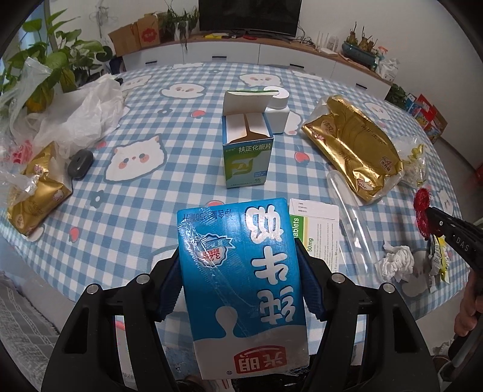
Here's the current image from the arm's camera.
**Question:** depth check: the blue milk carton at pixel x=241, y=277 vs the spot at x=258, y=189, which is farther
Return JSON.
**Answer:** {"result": "spot at x=258, y=189"}

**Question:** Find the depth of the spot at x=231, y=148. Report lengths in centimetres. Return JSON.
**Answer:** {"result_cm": 16.6}

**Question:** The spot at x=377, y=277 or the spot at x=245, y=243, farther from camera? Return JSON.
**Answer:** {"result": "spot at x=377, y=277"}

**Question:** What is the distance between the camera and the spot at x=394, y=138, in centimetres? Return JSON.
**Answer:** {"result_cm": 31.9}

